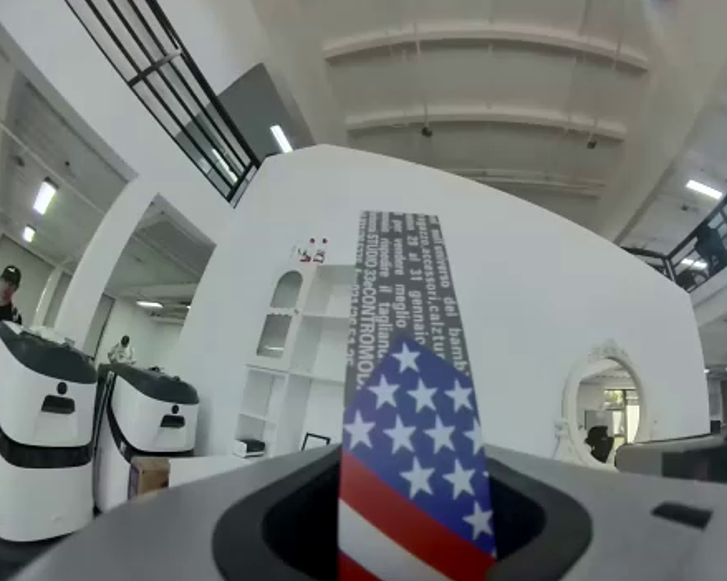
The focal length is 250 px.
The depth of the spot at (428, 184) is 2.01 m.
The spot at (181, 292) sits 3.81 m from the camera.
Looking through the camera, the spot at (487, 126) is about 4.38 m away.
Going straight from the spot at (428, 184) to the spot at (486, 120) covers 3.92 m.
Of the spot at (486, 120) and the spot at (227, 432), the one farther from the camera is the spot at (486, 120).
